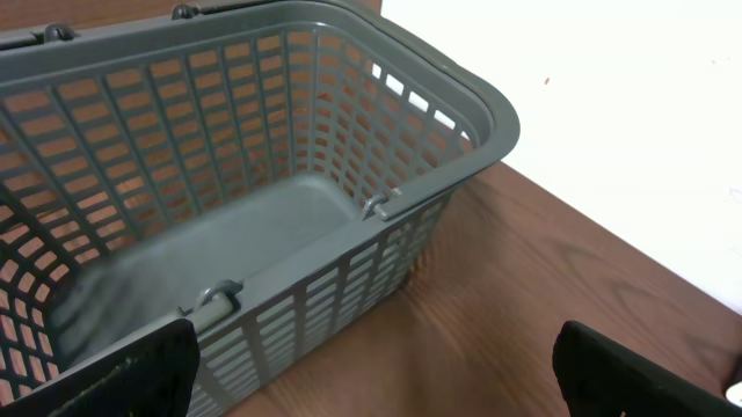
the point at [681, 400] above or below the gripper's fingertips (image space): below
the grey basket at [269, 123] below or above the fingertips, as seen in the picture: above
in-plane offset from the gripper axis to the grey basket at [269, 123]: left by 5.2 inches and down by 1.6 inches
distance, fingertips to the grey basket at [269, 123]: 16.9 inches
